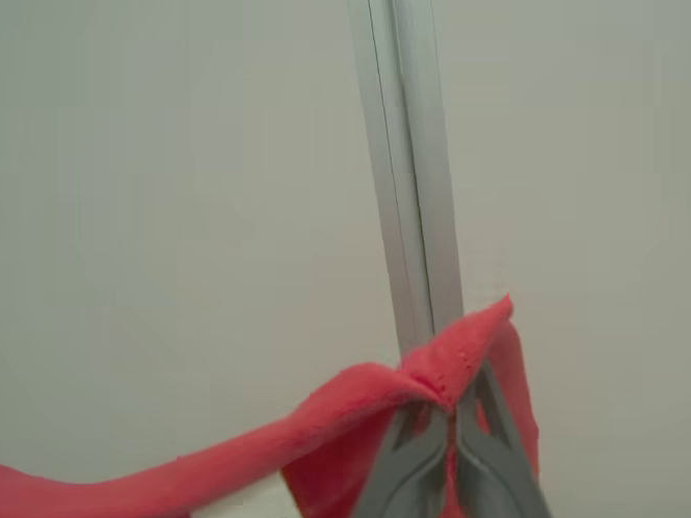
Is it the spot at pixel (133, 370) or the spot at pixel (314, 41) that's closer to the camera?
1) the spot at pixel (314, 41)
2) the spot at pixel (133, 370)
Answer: 1
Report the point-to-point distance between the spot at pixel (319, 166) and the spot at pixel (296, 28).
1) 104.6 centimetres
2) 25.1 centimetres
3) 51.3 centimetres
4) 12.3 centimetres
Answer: 4
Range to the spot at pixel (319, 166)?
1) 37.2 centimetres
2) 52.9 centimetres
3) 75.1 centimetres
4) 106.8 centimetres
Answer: 2
